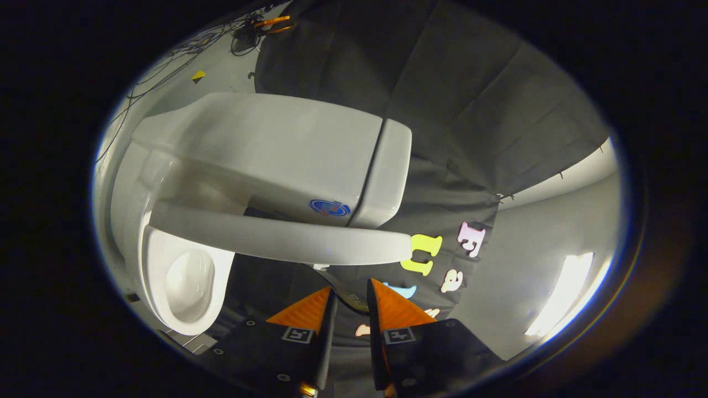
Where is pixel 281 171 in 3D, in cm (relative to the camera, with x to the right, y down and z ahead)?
(-6.7, -3.5, 14.7)

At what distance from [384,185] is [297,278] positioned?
3.296ft

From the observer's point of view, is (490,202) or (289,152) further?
(490,202)

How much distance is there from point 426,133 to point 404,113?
18.7 cm

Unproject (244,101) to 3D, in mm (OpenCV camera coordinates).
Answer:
(-134, -142, 148)

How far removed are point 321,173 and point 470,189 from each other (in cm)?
129.0

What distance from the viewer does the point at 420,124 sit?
2.772 ft

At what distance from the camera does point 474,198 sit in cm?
113.2

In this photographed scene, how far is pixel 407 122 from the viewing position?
2.801ft

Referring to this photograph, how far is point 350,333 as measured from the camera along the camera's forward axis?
96.0 centimetres

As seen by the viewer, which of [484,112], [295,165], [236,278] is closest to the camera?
[295,165]

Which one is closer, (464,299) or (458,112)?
(458,112)

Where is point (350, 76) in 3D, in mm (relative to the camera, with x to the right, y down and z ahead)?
(-33, -688, 629)

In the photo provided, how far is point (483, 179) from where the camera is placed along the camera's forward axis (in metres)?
1.10

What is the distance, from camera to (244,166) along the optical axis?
0.14 metres

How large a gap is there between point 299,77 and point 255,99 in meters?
0.75

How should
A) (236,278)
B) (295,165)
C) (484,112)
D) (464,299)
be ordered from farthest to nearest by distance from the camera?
1. (464,299)
2. (236,278)
3. (484,112)
4. (295,165)

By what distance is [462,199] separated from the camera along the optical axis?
3.638 ft

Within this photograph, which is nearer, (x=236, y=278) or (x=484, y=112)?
(x=484, y=112)

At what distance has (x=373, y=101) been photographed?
2.515 ft

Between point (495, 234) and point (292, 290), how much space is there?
1654 millimetres

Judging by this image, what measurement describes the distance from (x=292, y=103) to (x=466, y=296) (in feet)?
5.79

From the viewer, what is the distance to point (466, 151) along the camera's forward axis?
935 mm
